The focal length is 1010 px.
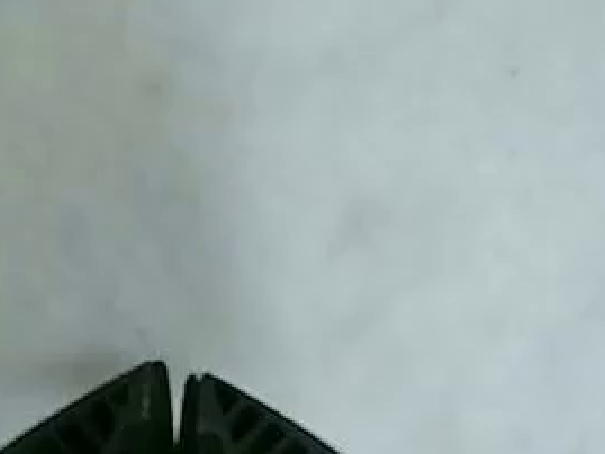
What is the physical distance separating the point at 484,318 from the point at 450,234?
0.01 metres

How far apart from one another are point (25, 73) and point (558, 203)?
6.4 cm

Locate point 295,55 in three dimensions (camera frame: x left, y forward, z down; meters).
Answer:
(0.001, 0.114, -0.019)

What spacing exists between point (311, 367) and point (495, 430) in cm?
2.6

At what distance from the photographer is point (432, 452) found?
129 millimetres

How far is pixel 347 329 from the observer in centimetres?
12.3

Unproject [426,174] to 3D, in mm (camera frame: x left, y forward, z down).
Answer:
(-14, 120, -6)

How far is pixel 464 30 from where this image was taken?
0.12m

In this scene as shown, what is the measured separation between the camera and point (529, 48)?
11.8 centimetres

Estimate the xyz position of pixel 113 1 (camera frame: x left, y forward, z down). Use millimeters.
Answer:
(20, 109, -24)

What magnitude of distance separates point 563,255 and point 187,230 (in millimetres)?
46

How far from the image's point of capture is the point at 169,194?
0.378 feet

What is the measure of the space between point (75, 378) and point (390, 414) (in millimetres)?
39

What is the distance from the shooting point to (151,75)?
0.11 metres

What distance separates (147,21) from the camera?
0.11 metres

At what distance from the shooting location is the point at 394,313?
0.405 feet

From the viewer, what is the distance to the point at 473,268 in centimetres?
12.4
